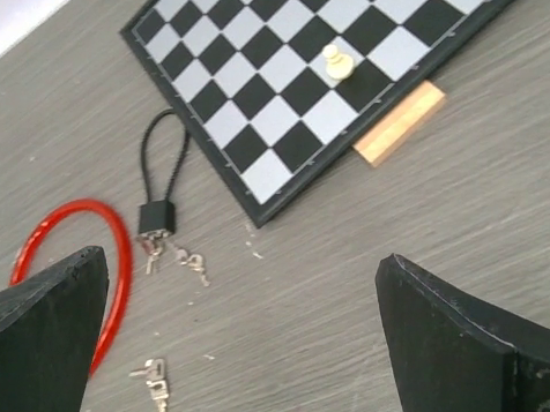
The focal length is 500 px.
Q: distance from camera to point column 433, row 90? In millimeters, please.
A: About 384 mm
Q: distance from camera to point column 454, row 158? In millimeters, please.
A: About 376 mm
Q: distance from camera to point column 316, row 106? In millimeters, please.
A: About 419 mm
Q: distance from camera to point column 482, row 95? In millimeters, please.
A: About 380 mm
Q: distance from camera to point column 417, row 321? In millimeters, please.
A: About 115 mm
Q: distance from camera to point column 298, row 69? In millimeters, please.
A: About 438 mm
